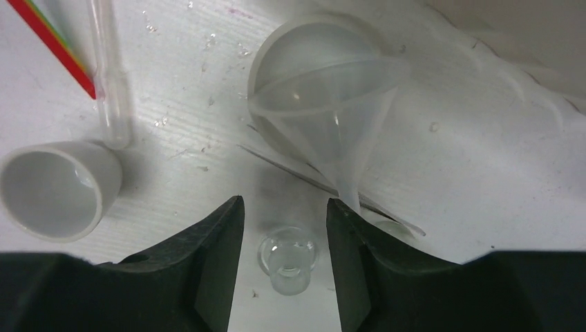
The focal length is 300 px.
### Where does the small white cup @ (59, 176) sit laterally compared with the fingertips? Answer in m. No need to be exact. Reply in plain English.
To be in line with the small white cup @ (59, 176), the fingertips should slide 0.11 m to the left.

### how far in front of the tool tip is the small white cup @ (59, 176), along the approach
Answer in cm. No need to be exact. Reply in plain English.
For the fingertips to be even with the small white cup @ (59, 176), the arm must advance 1 cm.

